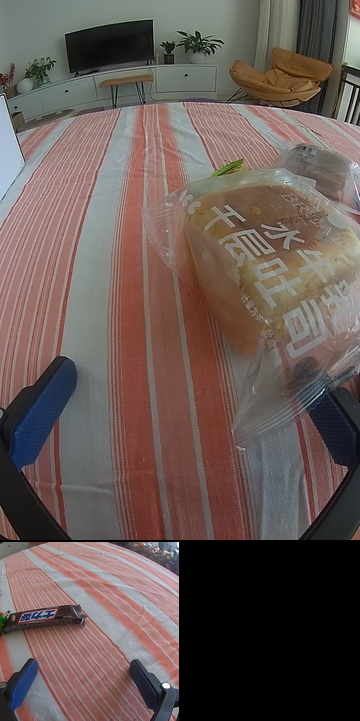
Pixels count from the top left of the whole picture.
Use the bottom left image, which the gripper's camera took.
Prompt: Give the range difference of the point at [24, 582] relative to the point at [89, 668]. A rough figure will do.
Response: Approx. 4 inches.

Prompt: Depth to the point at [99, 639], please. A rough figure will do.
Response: Approx. 5 inches.

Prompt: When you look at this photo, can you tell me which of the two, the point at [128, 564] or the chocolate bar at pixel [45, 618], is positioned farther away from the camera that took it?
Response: The point at [128, 564].

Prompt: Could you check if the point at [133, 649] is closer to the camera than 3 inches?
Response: No.

